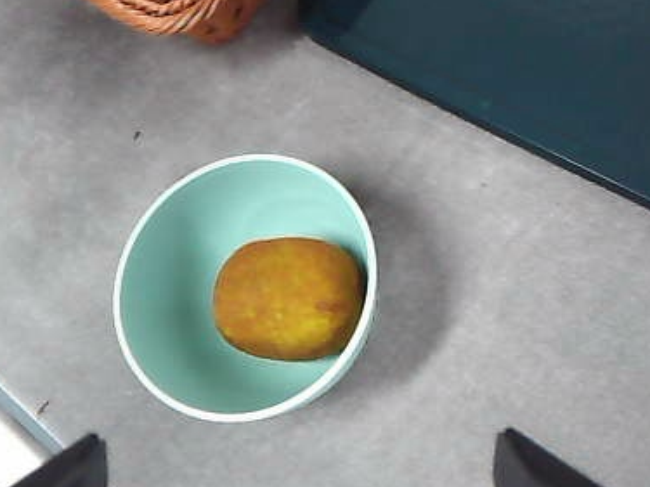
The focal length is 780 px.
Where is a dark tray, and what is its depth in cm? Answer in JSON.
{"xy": [628, 12], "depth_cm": 37.5}
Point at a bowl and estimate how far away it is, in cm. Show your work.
Pixel: (247, 198)
Edges: (115, 288), (375, 288)
Apparent size = 375 − 115 = 260 px
True size ≈ 11.9 cm
Depth = focal length × true size ÷ apparent size = 780 × 11.9 ÷ 260 = 35.7 cm
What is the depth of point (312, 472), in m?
0.35
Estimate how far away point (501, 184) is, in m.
0.37
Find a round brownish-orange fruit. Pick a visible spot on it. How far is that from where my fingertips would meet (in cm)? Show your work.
Where the fingertips would meet: at (304, 457), depth ≈ 12.3 cm
Round brownish-orange fruit: at (290, 293), depth ≈ 33.4 cm
Forward = object depth − fingertip depth = 33.4 − 12.3 = 21.1 cm
Right of the fingertips ≈ -0.4 cm
Down from the fingertips ≈ -1.9 cm
Total distance = √(forward² + right² + down²) = √(21.1² + (-0.4)² + (-1.9)²) = 21.2 cm
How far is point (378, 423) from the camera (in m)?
0.35
